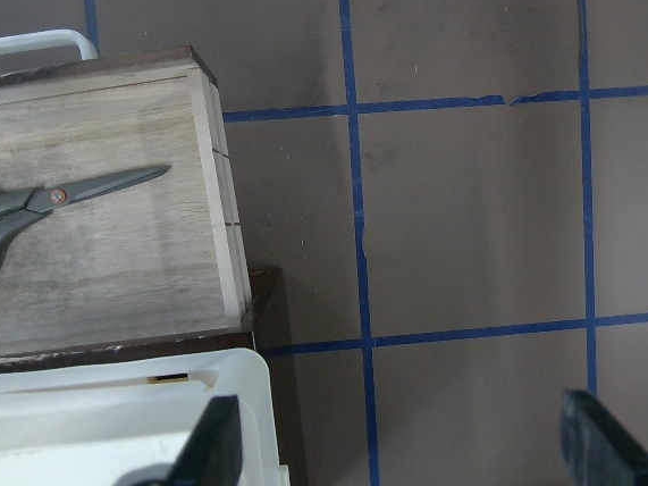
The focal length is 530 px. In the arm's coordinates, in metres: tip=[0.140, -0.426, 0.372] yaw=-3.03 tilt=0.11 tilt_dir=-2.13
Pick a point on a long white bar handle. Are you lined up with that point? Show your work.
Long white bar handle: at (51, 38)
Going straight down, the gripper lands at: (347, 265)
Gap right in the image ≈ -0.207 m
Gap up in the image ≈ 0.182 m
Image right, in the arm's axes = (cos(yaw), sin(yaw)) = (cos(-3.03), sin(-3.03)) = (-0.994, -0.111)
Image up, in the arm's axes = (-sin(yaw), cos(yaw)) = (0.111, -0.994)
Move = gap right × image right + gap up × image up = -0.207 × (-0.994, -0.111) + 0.182 × (0.111, -0.994) = (0.226, -0.158) m
Target = tip + move = (0.140, -0.426) + (0.226, -0.158) = (0.366, -0.584) m
Distance to move = √(0.226² + (-0.158)²) = 0.276 m
Lined up (within 0.02 m)? 0.276 ≥ 0.02, so no
